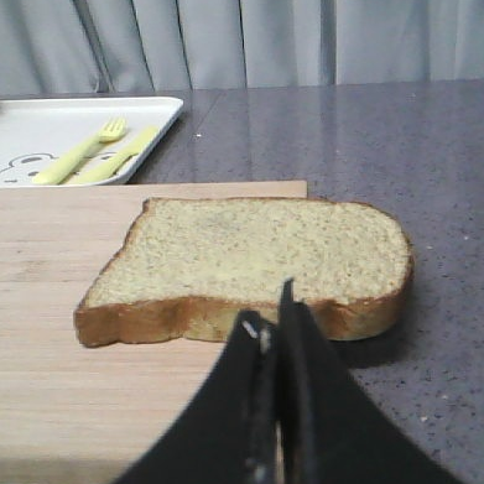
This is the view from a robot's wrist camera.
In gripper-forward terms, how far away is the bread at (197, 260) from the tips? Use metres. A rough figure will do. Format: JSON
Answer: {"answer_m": 0.15}
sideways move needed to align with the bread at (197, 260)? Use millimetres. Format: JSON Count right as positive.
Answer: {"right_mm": -35}
